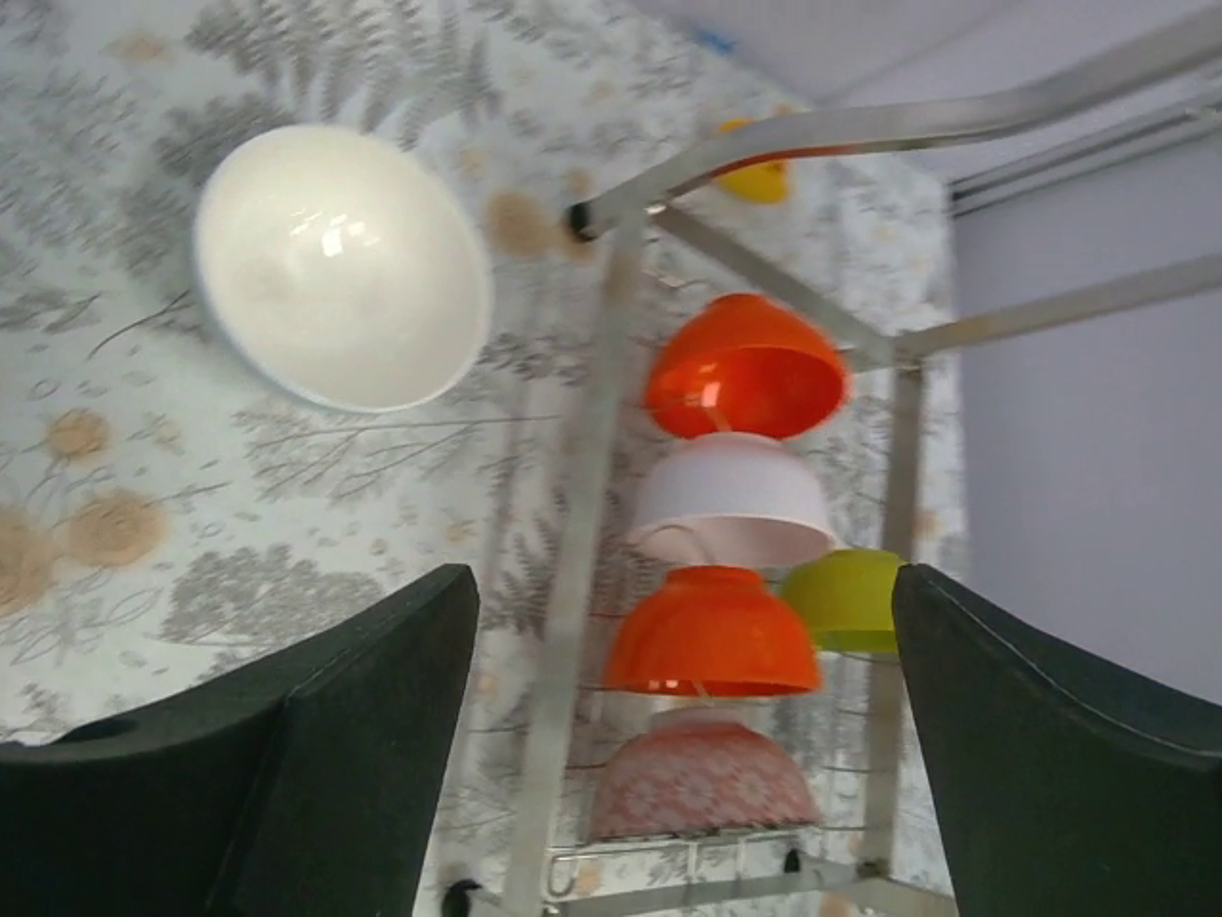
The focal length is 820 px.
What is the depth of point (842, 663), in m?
0.643
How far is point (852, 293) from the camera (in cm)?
69.7
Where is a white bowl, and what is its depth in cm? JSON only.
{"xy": [340, 256], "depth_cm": 37.7}
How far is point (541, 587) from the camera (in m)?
0.456
